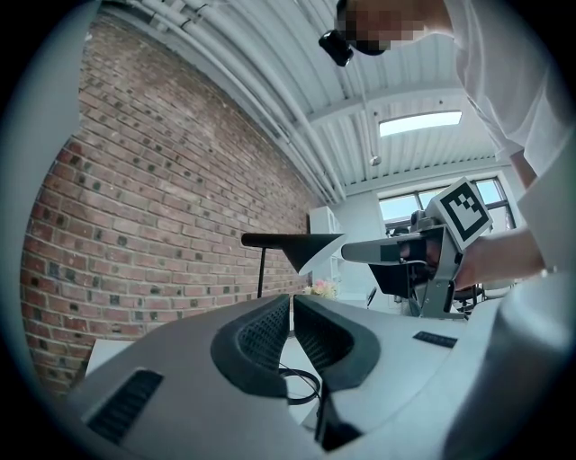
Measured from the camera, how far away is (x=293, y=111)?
1091 millimetres

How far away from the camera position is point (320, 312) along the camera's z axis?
0.252 feet

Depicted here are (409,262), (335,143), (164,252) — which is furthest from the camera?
(335,143)

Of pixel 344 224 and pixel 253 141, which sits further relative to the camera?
pixel 344 224

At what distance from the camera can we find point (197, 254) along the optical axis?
61.0 cm

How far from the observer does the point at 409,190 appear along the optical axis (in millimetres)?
2352

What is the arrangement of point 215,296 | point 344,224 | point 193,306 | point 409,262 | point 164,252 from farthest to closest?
point 344,224
point 215,296
point 193,306
point 164,252
point 409,262

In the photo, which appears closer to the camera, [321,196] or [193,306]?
[193,306]

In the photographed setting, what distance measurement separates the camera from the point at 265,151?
1.278 m

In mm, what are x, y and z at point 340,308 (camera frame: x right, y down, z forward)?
(34, 54, 80)

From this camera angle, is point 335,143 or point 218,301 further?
point 335,143

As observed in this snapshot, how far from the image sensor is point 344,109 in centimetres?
119.1

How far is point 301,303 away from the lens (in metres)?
0.094

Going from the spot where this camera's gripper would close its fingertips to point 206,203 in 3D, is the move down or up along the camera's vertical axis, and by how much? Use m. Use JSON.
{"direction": "up", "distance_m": 0.196}

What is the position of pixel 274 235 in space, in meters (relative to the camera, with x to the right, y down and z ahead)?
(-0.041, 0.020, 0.376)

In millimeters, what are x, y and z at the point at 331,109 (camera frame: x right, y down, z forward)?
(502, -1433, 1275)

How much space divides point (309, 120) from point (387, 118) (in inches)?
43.62

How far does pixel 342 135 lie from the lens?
67.80 inches

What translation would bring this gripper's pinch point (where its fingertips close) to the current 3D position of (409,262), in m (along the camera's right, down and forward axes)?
(0.131, -0.013, 0.016)

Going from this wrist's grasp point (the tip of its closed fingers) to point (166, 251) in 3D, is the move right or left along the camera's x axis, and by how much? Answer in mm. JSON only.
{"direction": "left", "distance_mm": 556}

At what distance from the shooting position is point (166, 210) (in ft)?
1.647

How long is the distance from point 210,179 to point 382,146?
2.546 m

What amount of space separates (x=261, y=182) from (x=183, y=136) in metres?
0.700

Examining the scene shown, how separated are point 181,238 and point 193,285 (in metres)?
0.238

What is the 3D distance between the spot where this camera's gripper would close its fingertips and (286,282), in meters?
1.206

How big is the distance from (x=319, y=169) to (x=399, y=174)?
1944mm

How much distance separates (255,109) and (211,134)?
2.530 feet
